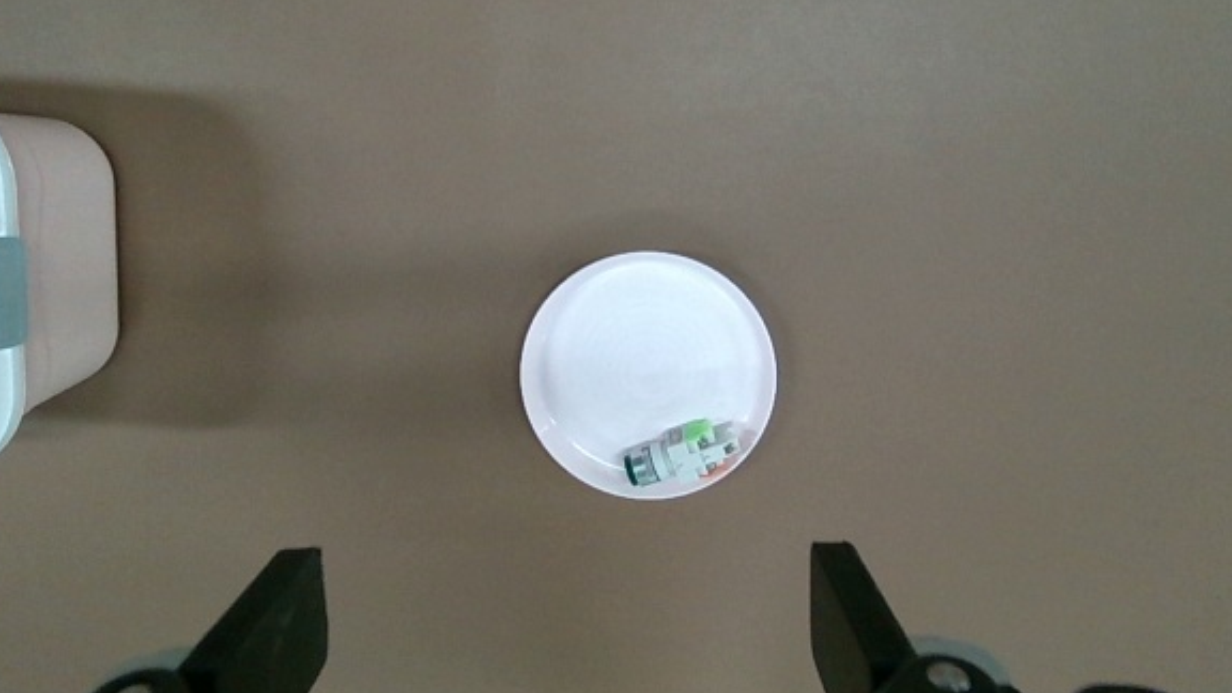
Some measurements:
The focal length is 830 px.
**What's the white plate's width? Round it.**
Just about 7 inches.

